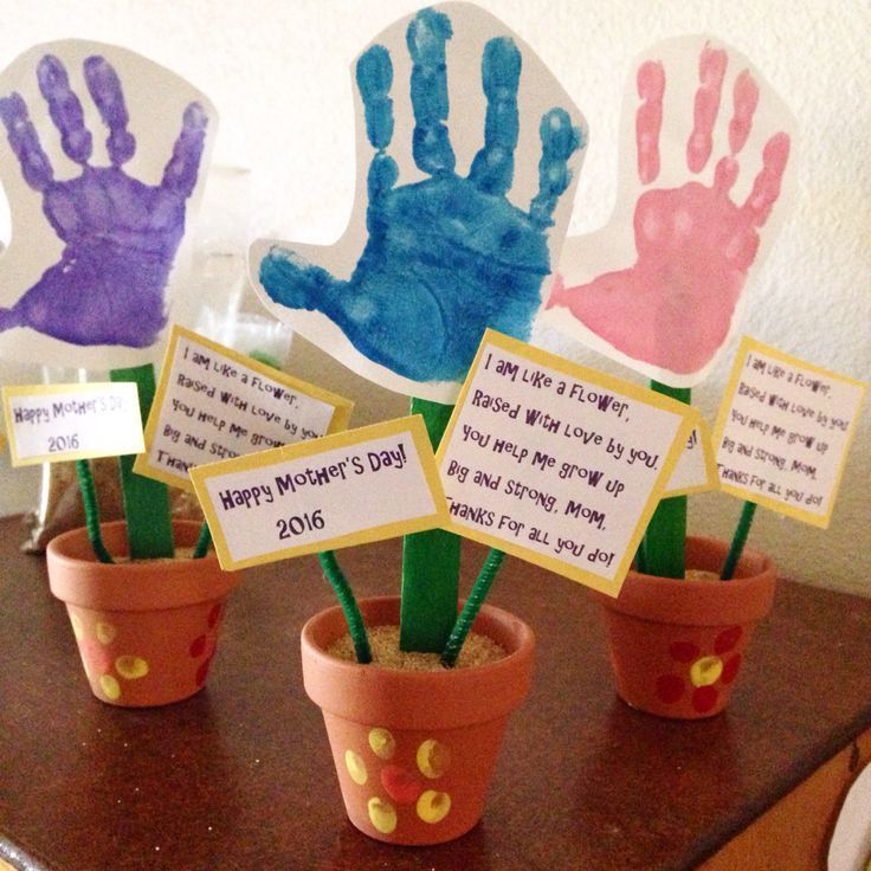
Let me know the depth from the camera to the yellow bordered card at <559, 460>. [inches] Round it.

Roughly 18 in from the viewpoint.

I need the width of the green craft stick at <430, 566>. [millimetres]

Around 19 mm, I'd say.

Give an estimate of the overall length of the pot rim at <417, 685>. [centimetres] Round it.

Somewhere around 7 cm.

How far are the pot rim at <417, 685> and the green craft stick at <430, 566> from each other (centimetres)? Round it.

Somewhere around 5 cm.

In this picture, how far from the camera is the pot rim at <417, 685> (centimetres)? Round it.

Approximately 46 cm.

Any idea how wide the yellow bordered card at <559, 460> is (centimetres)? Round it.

Approximately 7 cm.

